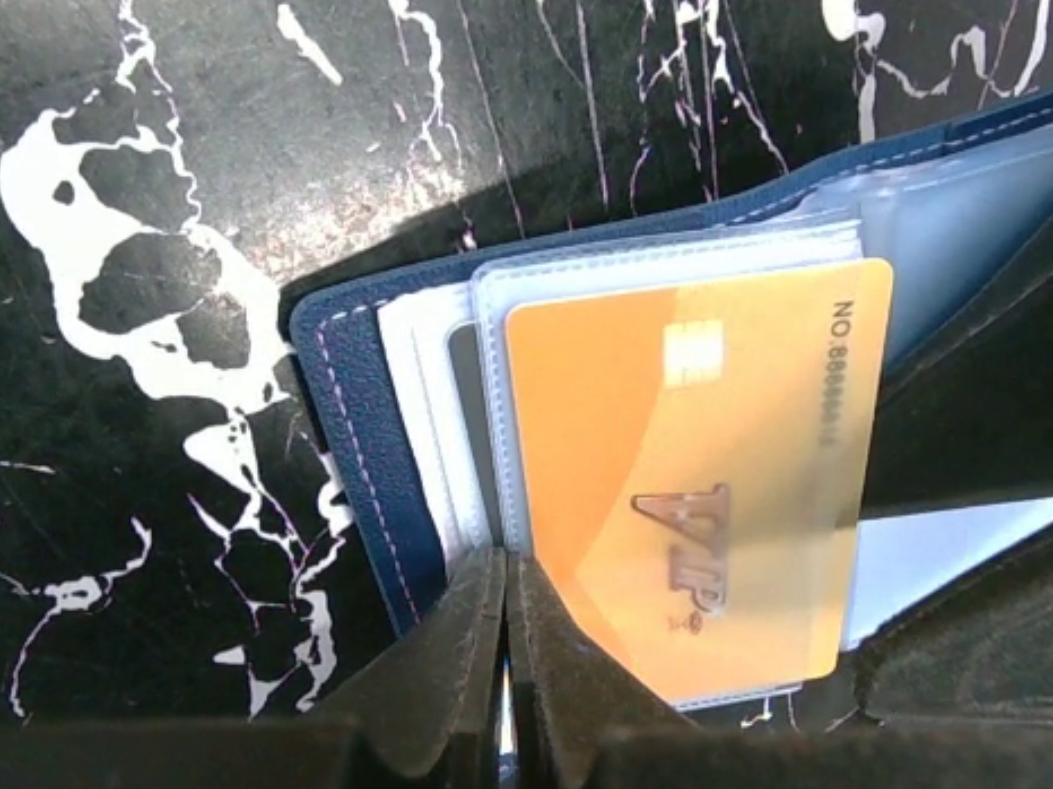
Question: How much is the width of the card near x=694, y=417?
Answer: 0.055 meters

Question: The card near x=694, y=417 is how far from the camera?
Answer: 0.135 meters

